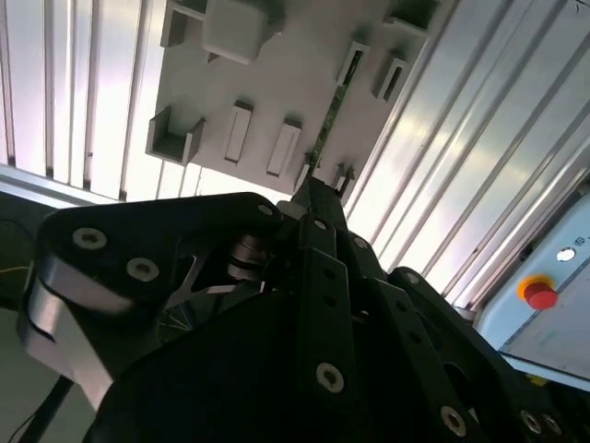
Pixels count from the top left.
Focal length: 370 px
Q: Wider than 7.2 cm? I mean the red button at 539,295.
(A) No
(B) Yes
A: (A)
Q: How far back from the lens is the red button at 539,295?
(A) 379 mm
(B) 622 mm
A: (A)
